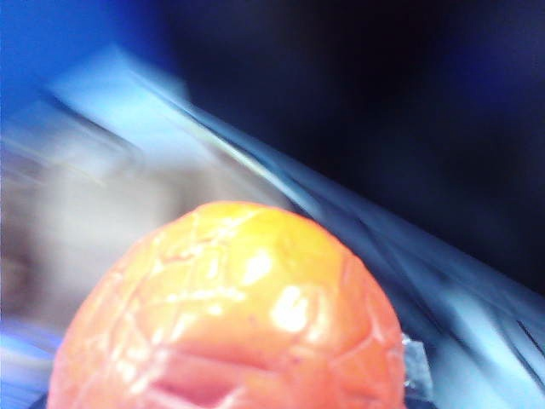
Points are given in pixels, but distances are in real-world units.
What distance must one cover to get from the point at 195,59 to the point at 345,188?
198mm

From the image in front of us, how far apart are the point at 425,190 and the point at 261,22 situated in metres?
0.196

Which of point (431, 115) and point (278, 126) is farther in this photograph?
point (278, 126)

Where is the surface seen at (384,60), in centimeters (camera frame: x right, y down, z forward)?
(7.5, -9.9, 27.1)

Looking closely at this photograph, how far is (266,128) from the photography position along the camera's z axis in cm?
39.7

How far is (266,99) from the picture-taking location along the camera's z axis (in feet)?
1.205

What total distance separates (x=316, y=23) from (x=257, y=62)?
7.6cm

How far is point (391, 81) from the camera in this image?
280 mm

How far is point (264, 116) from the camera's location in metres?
0.387

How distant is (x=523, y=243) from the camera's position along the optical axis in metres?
0.319

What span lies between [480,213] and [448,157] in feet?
0.200

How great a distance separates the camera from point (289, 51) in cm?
31.3

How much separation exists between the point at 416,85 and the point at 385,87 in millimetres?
23

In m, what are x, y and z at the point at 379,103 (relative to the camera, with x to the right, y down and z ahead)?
(0.079, -0.077, 0.300)

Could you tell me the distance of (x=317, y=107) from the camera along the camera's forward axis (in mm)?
340

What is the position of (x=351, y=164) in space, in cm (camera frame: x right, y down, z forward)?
(7.0, -3.6, 36.7)

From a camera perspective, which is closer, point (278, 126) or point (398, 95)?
point (398, 95)

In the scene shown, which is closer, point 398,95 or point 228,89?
point 398,95

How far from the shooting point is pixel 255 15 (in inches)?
12.09

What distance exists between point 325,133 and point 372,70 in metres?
0.085

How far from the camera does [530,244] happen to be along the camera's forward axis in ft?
1.037
